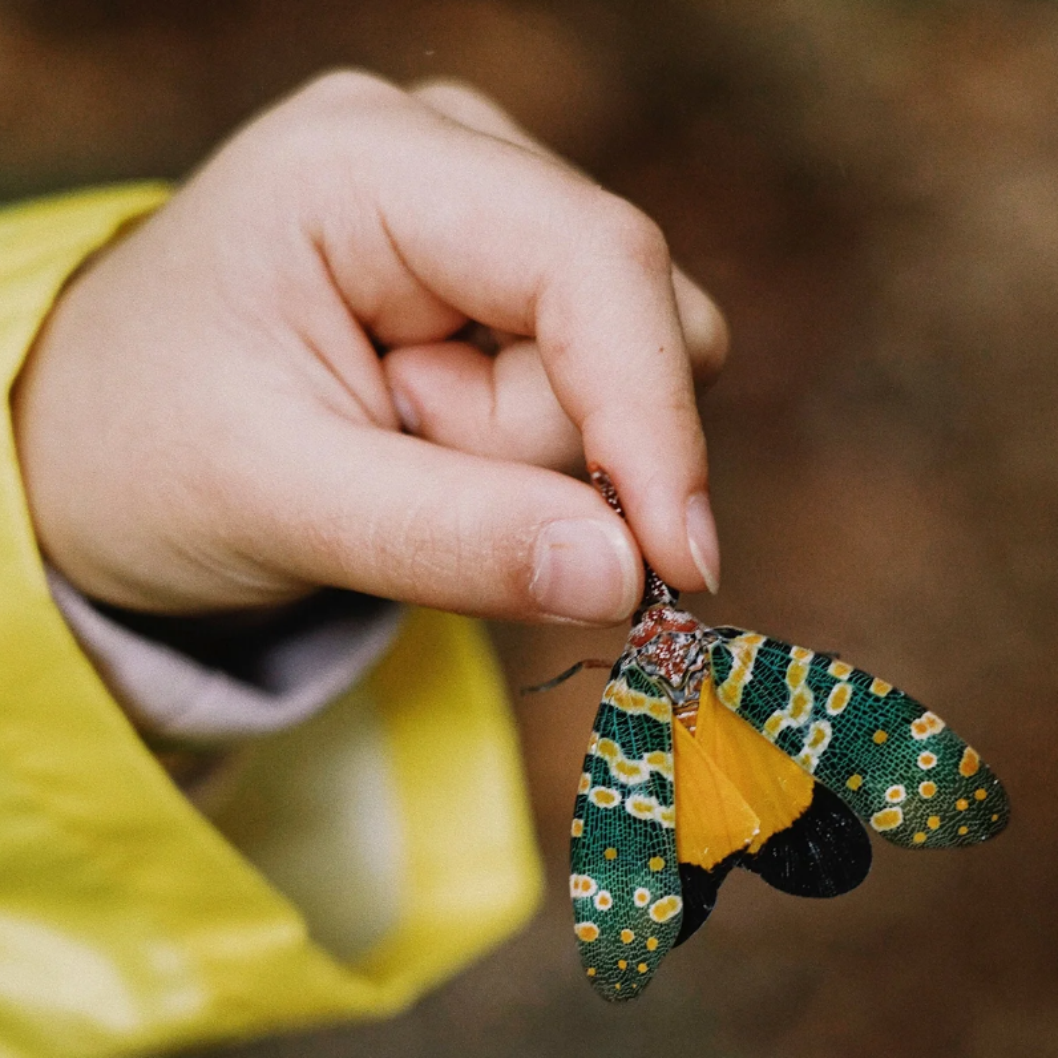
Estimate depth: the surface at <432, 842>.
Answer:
23.8 cm
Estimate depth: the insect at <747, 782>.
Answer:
16.5 cm
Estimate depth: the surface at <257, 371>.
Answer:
17.8 cm
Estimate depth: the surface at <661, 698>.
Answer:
16.8 cm
